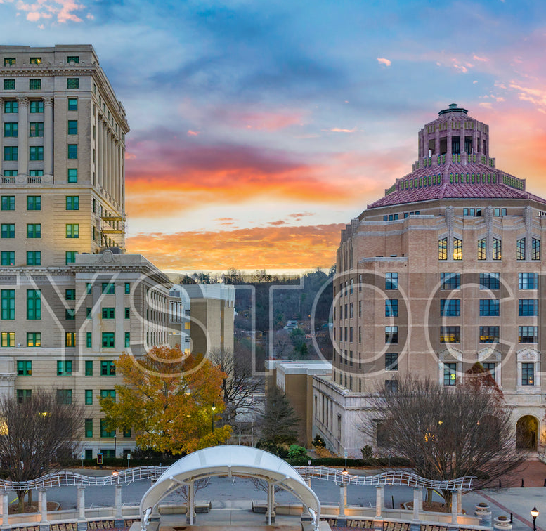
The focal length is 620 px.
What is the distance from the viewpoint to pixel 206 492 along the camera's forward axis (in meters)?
42.1

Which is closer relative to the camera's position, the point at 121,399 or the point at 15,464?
the point at 15,464

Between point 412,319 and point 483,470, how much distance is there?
1997 cm

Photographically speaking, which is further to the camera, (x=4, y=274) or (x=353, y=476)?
(x=4, y=274)

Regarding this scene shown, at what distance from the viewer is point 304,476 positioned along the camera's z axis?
140 ft

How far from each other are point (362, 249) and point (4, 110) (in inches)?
1474

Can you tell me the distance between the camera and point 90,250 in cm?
5884

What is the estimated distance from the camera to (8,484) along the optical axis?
110ft

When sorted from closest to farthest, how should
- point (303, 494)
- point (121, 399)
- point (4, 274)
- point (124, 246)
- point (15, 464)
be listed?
point (303, 494)
point (15, 464)
point (121, 399)
point (4, 274)
point (124, 246)

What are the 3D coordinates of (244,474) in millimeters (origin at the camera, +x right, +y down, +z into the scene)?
(-1413, 10516, 30434)

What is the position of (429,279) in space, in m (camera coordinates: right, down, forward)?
(14.38, 1.50, 59.61)

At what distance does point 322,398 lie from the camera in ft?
225

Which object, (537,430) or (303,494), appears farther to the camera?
(537,430)

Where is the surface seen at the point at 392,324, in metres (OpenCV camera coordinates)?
(11.01, 5.60, 59.13)

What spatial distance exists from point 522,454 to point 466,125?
4264 cm

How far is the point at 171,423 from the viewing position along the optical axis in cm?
4491

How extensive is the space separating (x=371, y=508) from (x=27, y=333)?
35270 millimetres

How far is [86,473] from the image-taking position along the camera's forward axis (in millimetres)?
45992

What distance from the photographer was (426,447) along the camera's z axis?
38.6 m

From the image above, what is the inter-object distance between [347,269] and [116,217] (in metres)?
25.3

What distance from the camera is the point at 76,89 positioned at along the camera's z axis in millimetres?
60778

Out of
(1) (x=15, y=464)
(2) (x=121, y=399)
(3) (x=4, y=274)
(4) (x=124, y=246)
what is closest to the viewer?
(1) (x=15, y=464)

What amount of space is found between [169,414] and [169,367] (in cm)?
512
